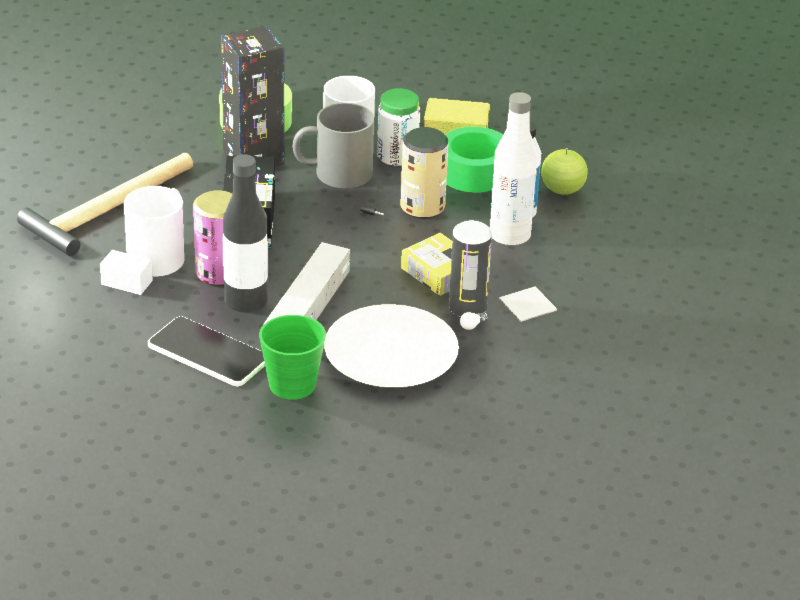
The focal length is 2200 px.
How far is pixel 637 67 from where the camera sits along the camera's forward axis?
11.808 feet

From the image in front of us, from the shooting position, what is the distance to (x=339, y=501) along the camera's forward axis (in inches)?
107.67

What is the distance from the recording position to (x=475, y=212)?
3250 mm

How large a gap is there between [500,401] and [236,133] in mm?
658

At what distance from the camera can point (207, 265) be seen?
3064mm

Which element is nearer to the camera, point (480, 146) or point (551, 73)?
point (480, 146)

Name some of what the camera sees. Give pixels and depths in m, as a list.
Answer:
- phone (208, 351): 2.954 m
- box (253, 94): 3.238 m

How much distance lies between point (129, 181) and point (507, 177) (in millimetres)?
566

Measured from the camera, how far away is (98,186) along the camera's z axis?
3275mm

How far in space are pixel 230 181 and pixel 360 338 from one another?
34.2cm

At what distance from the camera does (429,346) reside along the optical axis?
9.784 ft

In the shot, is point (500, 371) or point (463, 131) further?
point (463, 131)

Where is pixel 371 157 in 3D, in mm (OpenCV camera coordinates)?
(-43, -213, 3292)

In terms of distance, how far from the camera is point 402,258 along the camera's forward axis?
312.0cm

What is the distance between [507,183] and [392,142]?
258mm

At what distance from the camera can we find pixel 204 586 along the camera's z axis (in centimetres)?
260.8

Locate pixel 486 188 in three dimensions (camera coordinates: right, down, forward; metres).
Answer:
(0.130, -0.167, 3.292)

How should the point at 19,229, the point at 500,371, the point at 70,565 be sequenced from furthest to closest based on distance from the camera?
1. the point at 19,229
2. the point at 500,371
3. the point at 70,565
